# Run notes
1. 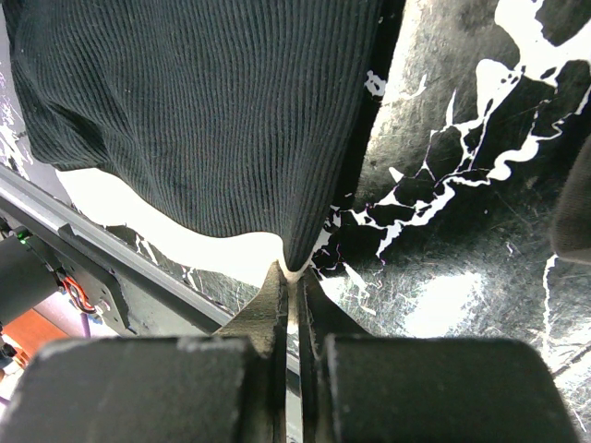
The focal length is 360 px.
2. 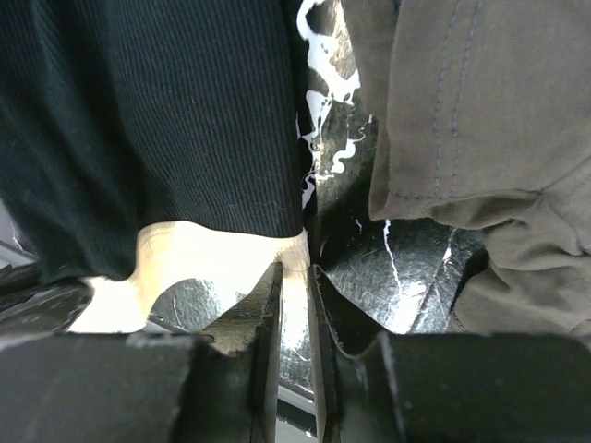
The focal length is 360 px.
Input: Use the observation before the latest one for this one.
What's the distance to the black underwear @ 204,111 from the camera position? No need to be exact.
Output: 5 inches
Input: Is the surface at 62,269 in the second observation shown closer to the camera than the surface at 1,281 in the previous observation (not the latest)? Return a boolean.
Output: true
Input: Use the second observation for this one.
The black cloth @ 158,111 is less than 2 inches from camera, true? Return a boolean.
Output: false
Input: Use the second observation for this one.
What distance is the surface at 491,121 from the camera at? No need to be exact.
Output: 3 inches
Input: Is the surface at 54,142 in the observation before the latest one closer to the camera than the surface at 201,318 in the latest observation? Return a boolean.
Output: true
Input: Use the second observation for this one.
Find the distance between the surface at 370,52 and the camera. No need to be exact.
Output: 4 inches
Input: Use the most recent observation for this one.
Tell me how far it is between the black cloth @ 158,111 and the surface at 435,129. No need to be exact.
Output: 4 inches
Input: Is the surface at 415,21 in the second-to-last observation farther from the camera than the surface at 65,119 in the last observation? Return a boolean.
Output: false
